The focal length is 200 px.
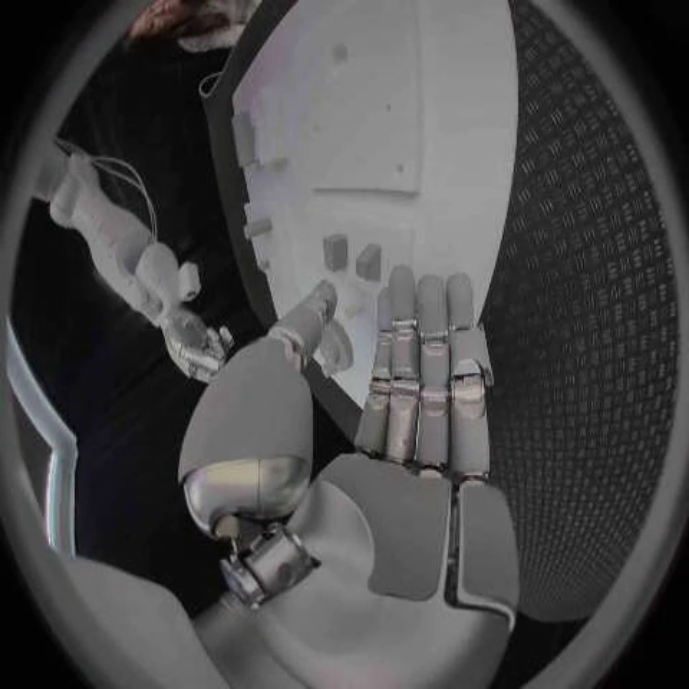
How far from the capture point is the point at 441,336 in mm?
97

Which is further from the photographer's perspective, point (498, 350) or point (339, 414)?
point (339, 414)

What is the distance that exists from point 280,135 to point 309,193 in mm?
66

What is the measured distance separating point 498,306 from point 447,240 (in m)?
0.045

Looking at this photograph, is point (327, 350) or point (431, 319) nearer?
point (431, 319)

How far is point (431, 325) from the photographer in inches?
3.94

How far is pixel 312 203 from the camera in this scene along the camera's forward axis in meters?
0.171

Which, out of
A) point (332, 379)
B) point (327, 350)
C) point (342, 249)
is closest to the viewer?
point (342, 249)

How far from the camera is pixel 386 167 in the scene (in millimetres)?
100

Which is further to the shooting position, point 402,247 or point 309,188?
point 309,188

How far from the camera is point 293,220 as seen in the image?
0.671ft

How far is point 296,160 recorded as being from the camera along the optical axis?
0.162 metres

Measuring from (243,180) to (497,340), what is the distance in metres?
0.435

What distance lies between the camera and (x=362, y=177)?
114 mm

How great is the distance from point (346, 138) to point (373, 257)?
73 millimetres

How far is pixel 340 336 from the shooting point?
22.4cm

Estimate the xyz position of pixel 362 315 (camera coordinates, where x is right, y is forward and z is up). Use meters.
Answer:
(0.014, 0.191, 0.024)

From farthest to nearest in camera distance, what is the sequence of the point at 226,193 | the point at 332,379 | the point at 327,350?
the point at 226,193 > the point at 332,379 > the point at 327,350

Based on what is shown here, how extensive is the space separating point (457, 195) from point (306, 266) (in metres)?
0.178

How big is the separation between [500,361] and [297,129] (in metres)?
0.229

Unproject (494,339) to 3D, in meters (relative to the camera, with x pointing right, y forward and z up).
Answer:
(0.095, 0.106, 0.003)

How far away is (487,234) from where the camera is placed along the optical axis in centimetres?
8.3

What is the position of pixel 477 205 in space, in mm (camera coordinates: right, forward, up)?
(68, 81, 59)
